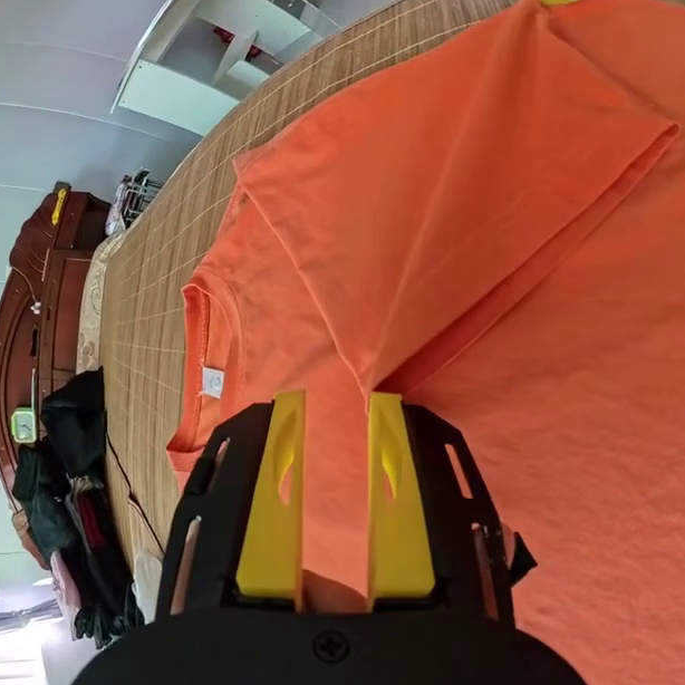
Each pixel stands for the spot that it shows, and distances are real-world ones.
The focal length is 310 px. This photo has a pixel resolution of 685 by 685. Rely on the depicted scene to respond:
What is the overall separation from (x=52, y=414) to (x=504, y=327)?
1907 millimetres

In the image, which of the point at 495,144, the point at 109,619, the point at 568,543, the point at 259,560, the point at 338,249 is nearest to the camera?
the point at 259,560

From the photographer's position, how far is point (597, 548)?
0.104 metres

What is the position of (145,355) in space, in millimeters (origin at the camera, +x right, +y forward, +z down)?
(-472, 678, 14)

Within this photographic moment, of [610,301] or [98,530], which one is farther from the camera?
[98,530]

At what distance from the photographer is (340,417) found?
0.231 m

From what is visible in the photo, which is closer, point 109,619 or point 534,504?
point 534,504

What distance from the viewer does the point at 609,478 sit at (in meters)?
0.110

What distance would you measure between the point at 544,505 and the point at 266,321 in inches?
10.95

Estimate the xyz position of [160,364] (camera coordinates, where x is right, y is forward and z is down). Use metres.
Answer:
(-0.365, 0.575, 0.031)

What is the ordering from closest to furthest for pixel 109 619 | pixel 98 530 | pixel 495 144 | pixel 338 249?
pixel 495 144
pixel 338 249
pixel 109 619
pixel 98 530

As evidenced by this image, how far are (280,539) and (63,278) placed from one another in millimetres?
2234

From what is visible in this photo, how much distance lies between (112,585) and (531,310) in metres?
1.599

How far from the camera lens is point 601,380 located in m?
0.122

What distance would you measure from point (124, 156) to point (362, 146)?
2.604 metres

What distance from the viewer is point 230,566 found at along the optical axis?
5.6 centimetres

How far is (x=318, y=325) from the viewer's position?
262 millimetres

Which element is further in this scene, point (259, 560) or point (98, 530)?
point (98, 530)

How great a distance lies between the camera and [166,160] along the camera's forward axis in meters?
2.031

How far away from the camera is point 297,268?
279 millimetres

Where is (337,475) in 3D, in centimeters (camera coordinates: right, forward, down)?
(-0.4, 22.5, 10.0)

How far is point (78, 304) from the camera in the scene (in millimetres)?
1522

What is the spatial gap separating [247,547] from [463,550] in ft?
0.171
